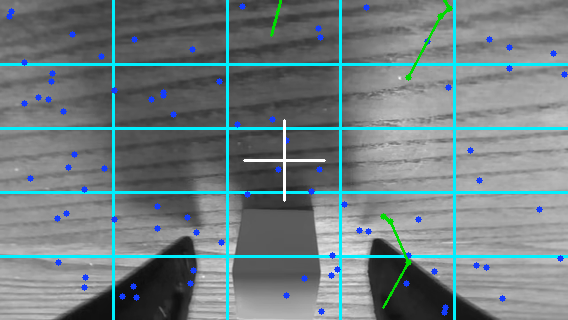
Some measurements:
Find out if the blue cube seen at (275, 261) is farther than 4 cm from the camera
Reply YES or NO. YES
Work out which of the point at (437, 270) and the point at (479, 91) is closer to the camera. point at (479, 91)
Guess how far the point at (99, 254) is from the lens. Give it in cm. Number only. 11.8
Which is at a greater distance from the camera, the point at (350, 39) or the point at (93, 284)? point at (93, 284)
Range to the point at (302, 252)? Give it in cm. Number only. 8.8
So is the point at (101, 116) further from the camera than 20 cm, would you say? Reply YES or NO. NO
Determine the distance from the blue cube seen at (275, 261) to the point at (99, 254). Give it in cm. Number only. 8.0
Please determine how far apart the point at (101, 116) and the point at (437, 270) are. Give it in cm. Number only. 14.0
